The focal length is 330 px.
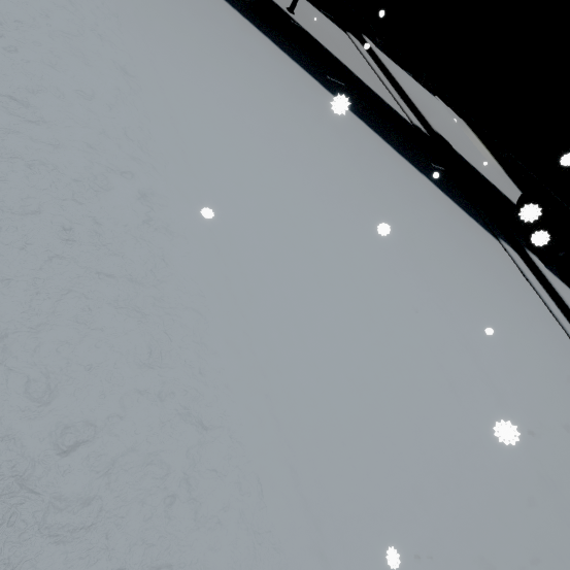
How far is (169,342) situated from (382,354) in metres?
2.63

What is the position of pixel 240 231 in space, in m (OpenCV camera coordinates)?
(-0.54, -0.64, 3.99)

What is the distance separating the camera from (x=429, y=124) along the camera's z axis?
34.3 ft

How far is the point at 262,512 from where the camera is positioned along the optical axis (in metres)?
2.44

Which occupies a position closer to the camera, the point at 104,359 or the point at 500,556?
the point at 104,359

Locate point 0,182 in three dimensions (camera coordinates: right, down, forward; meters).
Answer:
(-2.34, -0.84, 2.65)

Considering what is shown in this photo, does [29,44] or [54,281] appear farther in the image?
[29,44]

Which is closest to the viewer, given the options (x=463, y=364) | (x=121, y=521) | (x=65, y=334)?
(x=121, y=521)

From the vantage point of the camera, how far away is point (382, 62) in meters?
11.6

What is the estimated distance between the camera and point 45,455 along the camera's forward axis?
1.89 metres

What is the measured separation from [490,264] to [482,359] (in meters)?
3.19

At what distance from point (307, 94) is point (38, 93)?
549cm

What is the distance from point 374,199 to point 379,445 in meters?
4.45

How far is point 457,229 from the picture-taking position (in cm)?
772

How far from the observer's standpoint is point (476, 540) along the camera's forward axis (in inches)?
132

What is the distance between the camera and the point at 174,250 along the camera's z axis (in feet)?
10.7

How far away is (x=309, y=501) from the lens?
269 centimetres

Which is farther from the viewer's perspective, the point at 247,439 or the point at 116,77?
the point at 116,77

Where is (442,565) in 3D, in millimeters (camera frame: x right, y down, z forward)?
(1453, 2597, 3018)

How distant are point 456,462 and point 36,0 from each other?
7562 millimetres

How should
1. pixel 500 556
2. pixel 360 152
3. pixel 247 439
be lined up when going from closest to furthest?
pixel 247 439 < pixel 500 556 < pixel 360 152

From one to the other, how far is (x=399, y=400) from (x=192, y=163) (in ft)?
12.6

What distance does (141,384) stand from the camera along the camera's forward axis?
7.85ft
